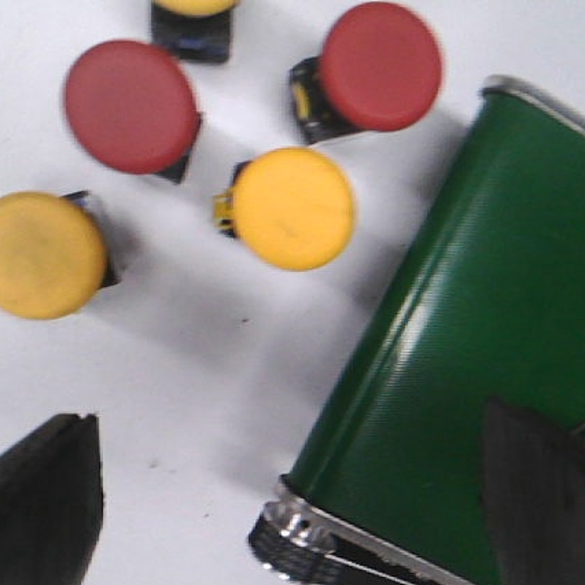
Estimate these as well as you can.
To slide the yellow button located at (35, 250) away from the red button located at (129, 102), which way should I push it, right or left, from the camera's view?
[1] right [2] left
[2] left
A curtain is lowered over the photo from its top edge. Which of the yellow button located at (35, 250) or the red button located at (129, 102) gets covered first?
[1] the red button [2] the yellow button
[1] the red button
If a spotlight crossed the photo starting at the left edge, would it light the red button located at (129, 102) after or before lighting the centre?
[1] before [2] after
[1] before
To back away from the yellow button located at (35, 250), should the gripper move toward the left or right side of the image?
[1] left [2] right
[2] right
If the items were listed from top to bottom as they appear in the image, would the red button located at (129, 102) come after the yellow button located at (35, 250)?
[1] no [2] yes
[1] no
